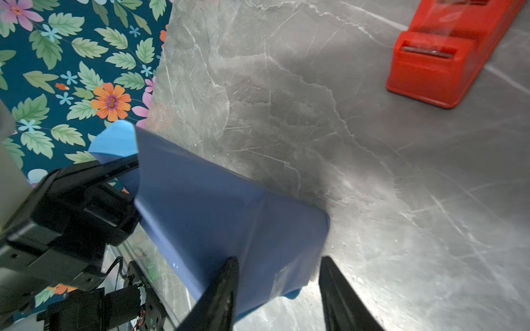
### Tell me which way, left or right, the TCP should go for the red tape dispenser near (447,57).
right

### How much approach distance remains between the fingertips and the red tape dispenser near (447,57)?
7.4 centimeters

